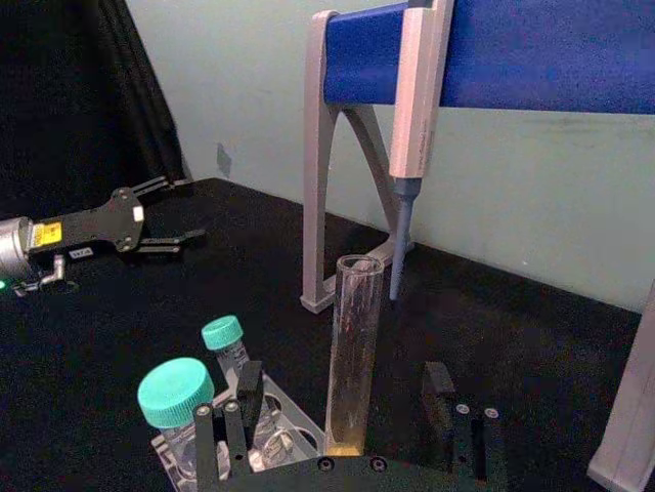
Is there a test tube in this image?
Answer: Yep
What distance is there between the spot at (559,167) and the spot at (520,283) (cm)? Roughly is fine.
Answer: Roughly 12 cm
